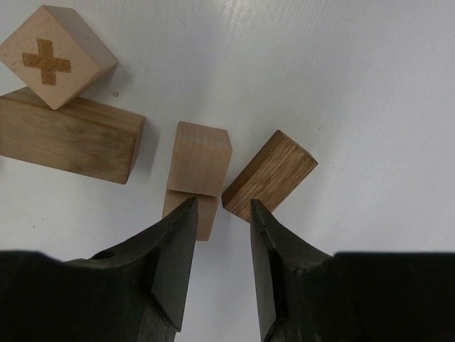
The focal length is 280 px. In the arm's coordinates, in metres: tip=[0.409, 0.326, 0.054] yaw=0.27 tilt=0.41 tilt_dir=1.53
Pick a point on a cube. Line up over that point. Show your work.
Cube: at (54, 53)
Where the gripper would land: (222, 197)
Error right in the picture ≈ -0.068 m
Error up in the picture ≈ 0.075 m
Picture right, in the arm's axes = (cos(yaw), sin(yaw)) = (cos(0.27), sin(0.27)) = (0.964, 0.267)
Picture up, in the arm's axes = (-sin(yaw), cos(yaw)) = (-0.267, 0.964)
Move = error right · picture right + error up · picture up = -0.068 · (0.964, 0.267) + 0.075 · (-0.267, 0.964) = (-0.086, 0.054) m
Target = tip + move = (0.409, 0.326) + (-0.086, 0.054) = (0.323, 0.380) m
Distance to move = √((-0.086)² + 0.054²) = 0.102 m
Lined up already (within 0.02 m)? 0.102 ≥ 0.02, so no
